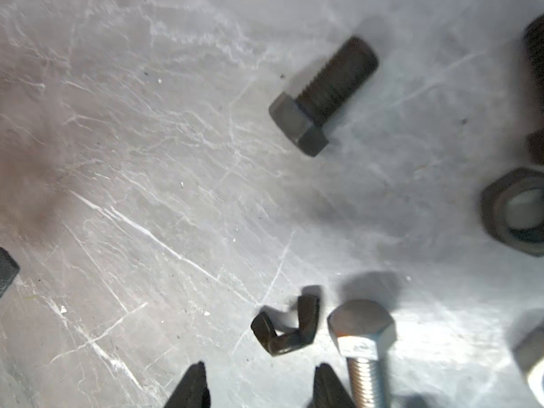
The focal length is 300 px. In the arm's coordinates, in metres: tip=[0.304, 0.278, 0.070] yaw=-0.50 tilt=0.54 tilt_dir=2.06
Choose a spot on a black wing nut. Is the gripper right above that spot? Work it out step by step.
Black wing nut: pixel (285, 343)
Spot straight below the gripper: (305, 307)
Error right in the image: about -0.007 m
Error up in the image: about -0.015 m
Image right, in the arm's axes = (cos(yaw), sin(yaw)) = (cos(-0.50), sin(-0.50)) = (0.878, -0.479)
Image up, in the arm's axes = (-sin(yaw), cos(yaw)) = (0.479, 0.878)
Move = error right * image right + error up * image up = -0.007 * (0.878, -0.479) + (-0.015) * (0.479, 0.878) = (-0.013, -0.010) m
New position = tip + move = (0.304, 0.278) + (-0.013, -0.010) = (0.291, 0.268) m
Distance to move = sqrt((-0.013)^2 + (-0.010)^2) = 0.016 m
Lined up (within 0.02 m)? 0.016 < 0.02, so yes
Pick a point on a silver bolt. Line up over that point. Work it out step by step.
Silver bolt: pixel (362, 356)
Spot straight below the gripper: (305, 307)
Error right in the image: about 0.027 m
Error up in the image: about -0.006 m
Image right, in the arm's axes = (cos(yaw), sin(yaw)) = (cos(-0.50), sin(-0.50)) = (0.878, -0.479)
Image up, in the arm's axes = (-sin(yaw), cos(yaw)) = (0.479, 0.878)
Move = error right * image right + error up * image up = 0.027 * (0.878, -0.479) + (-0.006) * (0.479, 0.878) = (0.021, -0.018) m
New position = tip + move = (0.304, 0.278) + (0.021, -0.018) = (0.325, 0.260) m
Distance to move = sqrt(0.021^2 + (-0.018)^2) = 0.028 m
Lined up already (within 0.02 m)? 0.028 >= 0.02, so no
